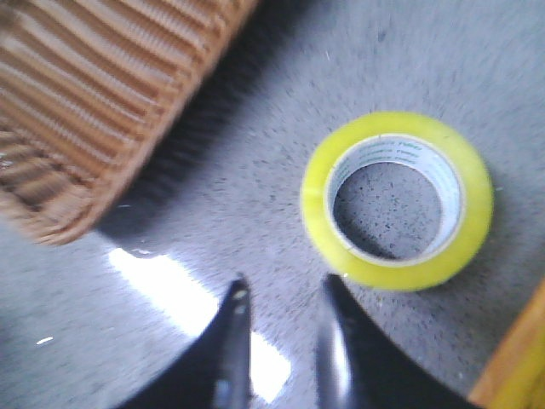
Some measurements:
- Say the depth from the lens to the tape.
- The camera is 26.3 cm from the tape.
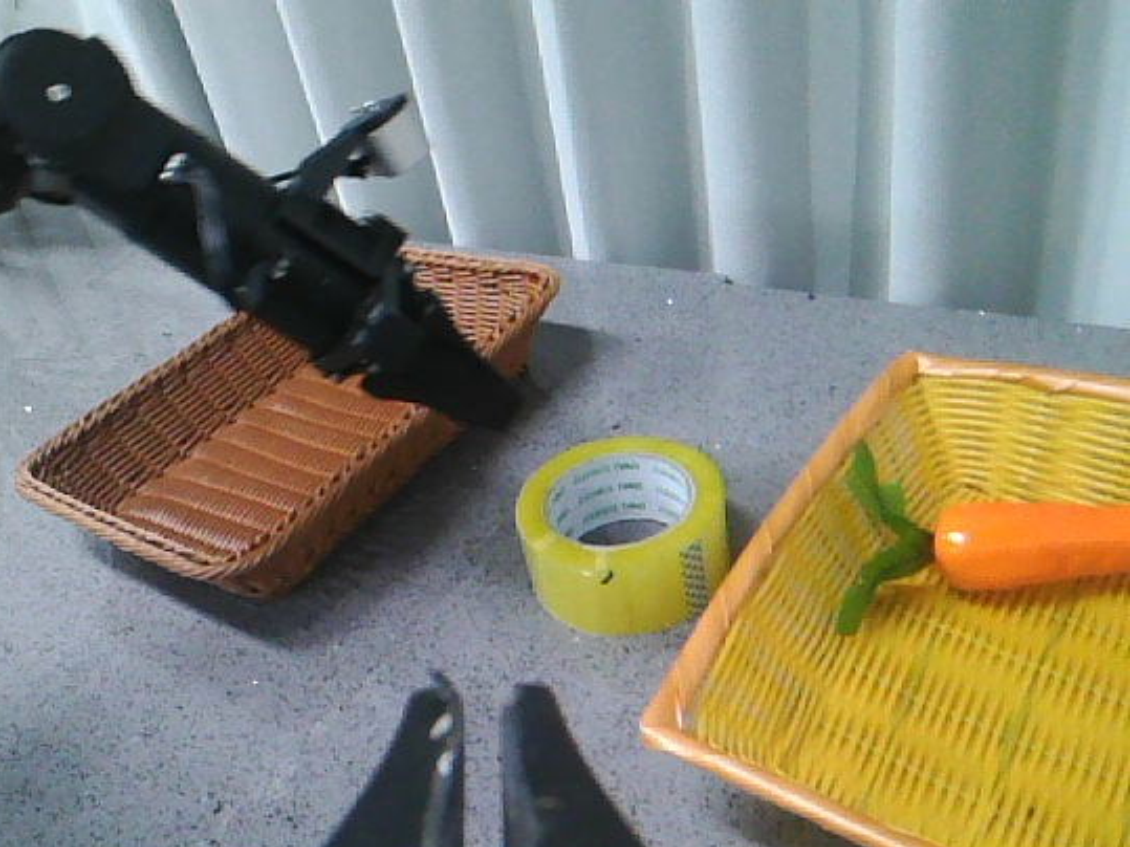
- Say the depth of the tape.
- The camera is 59.5 cm from the tape.
